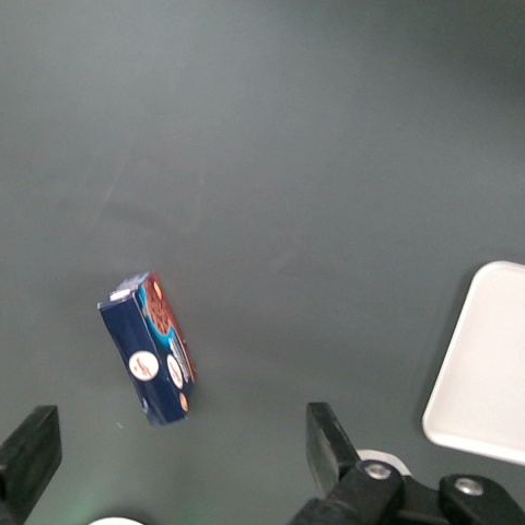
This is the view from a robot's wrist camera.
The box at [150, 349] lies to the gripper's left.
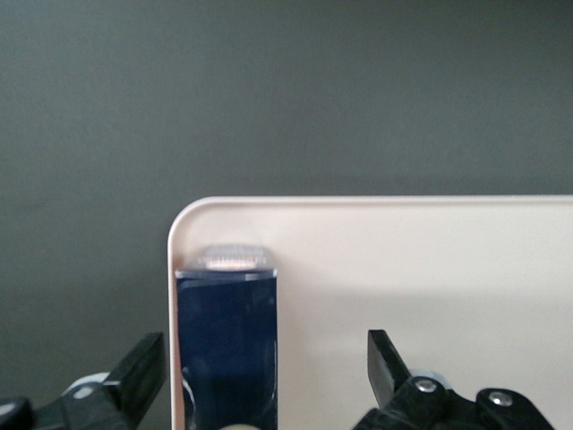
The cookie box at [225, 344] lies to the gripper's left.
